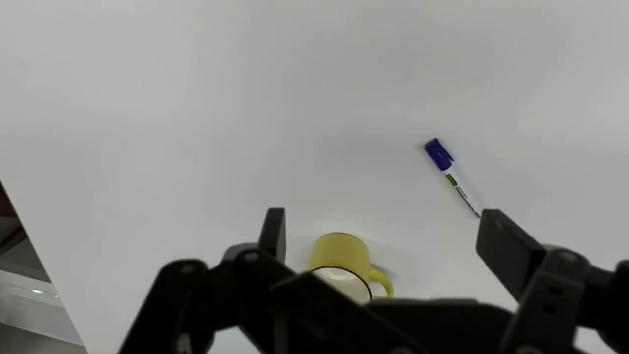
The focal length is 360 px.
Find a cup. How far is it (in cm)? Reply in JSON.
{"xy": [339, 263], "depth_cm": 44.6}
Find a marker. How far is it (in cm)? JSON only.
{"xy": [435, 150], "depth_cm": 43.5}
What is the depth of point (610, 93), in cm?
38.9
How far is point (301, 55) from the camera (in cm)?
42.1
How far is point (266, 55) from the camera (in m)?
0.427
